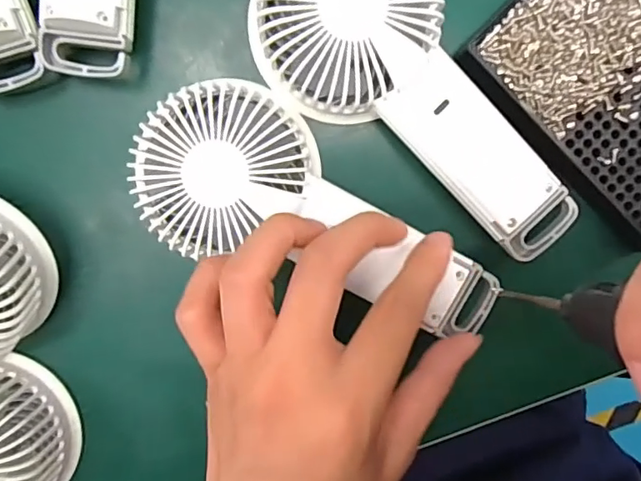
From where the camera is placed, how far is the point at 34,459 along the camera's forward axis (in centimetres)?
24.6

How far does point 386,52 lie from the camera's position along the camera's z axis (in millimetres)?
221

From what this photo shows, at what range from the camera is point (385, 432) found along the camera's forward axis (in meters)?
0.21

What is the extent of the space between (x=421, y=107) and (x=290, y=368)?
126 millimetres

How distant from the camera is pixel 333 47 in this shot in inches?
8.68

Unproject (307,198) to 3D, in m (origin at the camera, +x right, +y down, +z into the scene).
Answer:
(-0.006, -0.019, 0.236)

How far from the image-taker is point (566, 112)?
245 mm

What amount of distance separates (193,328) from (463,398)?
16.1 centimetres

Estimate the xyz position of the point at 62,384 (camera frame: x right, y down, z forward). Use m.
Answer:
(-0.134, 0.075, 0.277)

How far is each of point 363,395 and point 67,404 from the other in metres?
0.18

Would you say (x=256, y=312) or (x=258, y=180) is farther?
(x=258, y=180)

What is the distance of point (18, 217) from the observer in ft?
0.81

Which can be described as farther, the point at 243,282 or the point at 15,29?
the point at 15,29

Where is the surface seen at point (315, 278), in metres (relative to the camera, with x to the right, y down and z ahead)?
(-0.002, 0.014, 0.187)

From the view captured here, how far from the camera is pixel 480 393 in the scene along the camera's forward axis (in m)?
0.29

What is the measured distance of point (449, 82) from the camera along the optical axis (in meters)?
0.23

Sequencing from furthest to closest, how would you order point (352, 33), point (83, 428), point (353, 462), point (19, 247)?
point (83, 428), point (19, 247), point (352, 33), point (353, 462)

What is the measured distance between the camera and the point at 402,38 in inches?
8.71

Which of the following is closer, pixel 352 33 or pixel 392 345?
pixel 392 345

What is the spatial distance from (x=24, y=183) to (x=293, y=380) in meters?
0.17

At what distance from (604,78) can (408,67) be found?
0.314ft

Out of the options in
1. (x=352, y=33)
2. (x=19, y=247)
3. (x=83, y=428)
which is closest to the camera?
(x=352, y=33)

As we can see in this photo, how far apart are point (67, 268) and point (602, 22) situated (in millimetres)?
282
